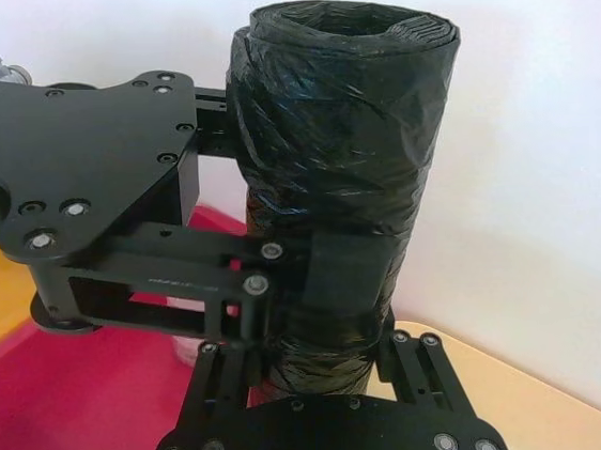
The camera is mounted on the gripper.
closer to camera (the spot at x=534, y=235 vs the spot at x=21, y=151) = the spot at x=21, y=151
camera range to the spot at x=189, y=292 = 95 mm
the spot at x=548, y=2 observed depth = 193 mm
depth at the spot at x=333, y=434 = 105 mm
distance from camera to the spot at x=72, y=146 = 103 mm
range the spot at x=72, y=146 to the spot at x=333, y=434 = 96 mm
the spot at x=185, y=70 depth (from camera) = 323 mm
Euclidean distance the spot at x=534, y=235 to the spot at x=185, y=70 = 274 mm
